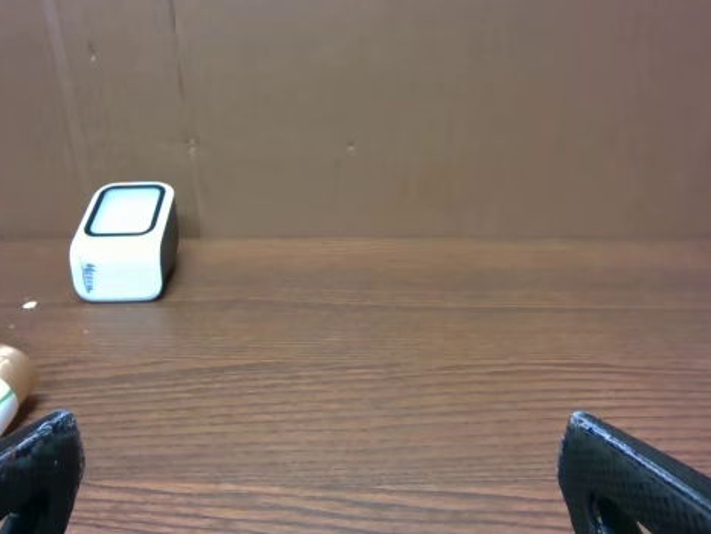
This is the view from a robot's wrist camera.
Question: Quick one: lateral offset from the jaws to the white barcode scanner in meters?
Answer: Left 0.192 metres

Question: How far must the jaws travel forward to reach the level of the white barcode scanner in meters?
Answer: 0.383 metres

